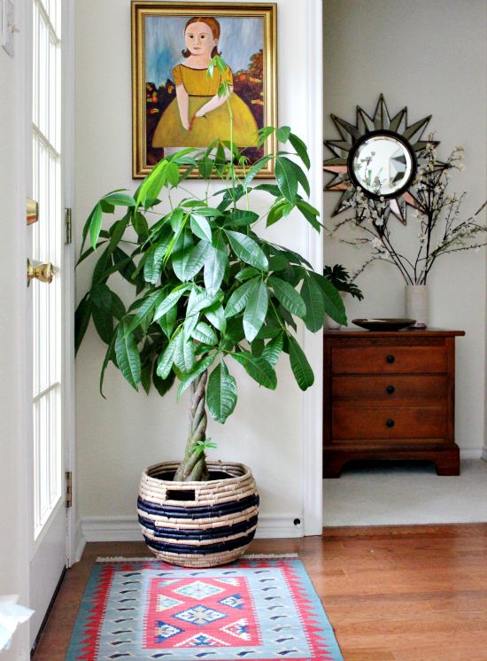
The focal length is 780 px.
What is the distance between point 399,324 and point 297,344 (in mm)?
1630

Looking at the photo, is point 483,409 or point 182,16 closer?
point 182,16

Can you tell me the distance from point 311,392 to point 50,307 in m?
1.00

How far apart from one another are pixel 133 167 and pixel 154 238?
44 centimetres

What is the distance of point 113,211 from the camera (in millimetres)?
2475

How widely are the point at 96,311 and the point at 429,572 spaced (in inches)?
52.3

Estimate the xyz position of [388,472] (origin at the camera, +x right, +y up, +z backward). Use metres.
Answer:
(0.73, -0.71, -3.92)

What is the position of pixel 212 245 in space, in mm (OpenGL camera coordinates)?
(-85, 235, -2176)

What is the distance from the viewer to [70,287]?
98.0 inches

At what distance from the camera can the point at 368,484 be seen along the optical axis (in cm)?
366

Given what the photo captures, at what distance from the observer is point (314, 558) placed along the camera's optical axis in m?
2.55

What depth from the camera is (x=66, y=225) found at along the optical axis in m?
2.46

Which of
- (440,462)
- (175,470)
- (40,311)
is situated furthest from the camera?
(440,462)

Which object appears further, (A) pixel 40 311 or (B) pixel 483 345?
(B) pixel 483 345

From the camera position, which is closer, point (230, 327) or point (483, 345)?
point (230, 327)

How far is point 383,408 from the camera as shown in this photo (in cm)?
381

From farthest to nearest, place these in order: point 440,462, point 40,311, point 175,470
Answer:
point 440,462, point 175,470, point 40,311

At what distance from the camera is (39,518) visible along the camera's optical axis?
2.04 metres

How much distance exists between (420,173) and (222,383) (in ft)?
7.89

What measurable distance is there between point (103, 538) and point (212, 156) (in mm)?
1408

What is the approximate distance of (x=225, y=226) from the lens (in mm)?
2320

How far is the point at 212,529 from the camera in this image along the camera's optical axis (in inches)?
93.5

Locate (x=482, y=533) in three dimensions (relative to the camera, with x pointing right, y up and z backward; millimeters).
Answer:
(861, -733, -2820)
